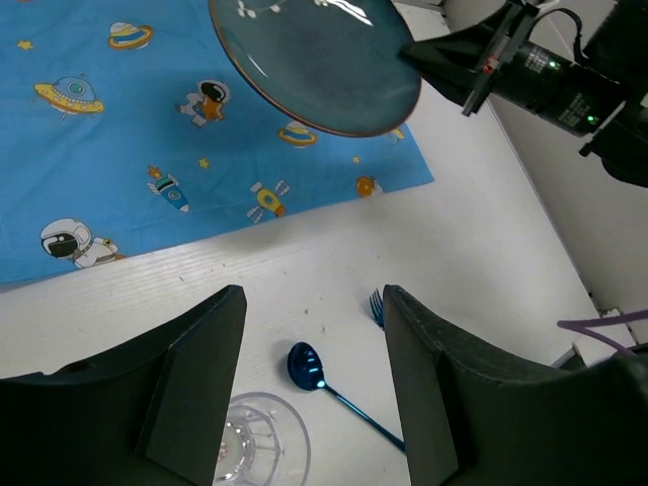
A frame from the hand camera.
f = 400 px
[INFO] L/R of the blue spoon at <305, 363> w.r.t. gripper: left
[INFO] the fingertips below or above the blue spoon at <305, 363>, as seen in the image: above
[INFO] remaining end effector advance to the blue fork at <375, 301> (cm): 16.4
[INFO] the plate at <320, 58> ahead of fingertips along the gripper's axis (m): 0.275
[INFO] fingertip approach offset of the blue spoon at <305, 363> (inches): 2.7
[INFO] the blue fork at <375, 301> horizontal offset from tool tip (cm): right by 6.3
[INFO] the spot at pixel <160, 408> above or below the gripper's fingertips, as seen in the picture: below
